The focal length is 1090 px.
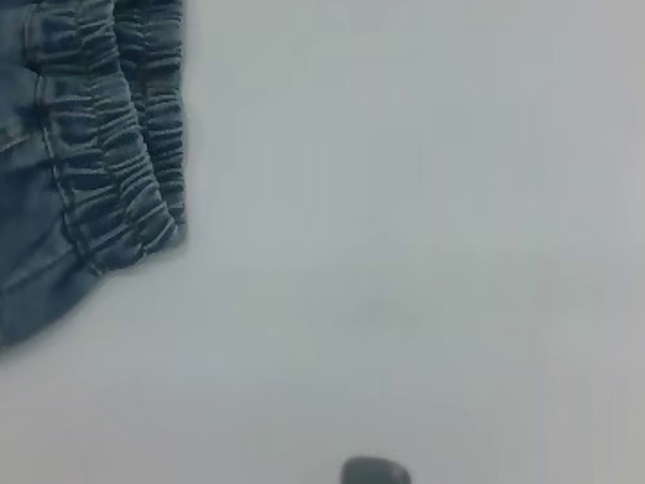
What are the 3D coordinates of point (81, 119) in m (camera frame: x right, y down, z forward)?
(-0.106, -0.054, 0.479)

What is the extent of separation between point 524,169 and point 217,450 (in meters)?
0.188

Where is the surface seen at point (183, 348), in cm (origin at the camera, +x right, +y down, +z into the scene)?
(-5.7, 4.4, 44.6)

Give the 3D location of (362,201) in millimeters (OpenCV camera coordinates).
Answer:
(18, -18, 486)

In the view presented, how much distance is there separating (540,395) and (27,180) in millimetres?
233

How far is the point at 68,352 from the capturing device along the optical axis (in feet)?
1.461

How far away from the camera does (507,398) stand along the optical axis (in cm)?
43.4

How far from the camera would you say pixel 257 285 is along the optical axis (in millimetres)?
462

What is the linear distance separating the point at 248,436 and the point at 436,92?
19.4 centimetres

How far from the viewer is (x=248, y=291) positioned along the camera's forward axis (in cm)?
46.1

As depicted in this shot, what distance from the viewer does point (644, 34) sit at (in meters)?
0.538

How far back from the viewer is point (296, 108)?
0.515 metres

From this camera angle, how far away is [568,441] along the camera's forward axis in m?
0.424

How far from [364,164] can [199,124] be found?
3.17 inches

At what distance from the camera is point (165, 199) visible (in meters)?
0.472

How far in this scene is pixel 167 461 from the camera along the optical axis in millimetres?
420

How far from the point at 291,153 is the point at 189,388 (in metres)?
0.125

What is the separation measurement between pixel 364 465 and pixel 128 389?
99 millimetres
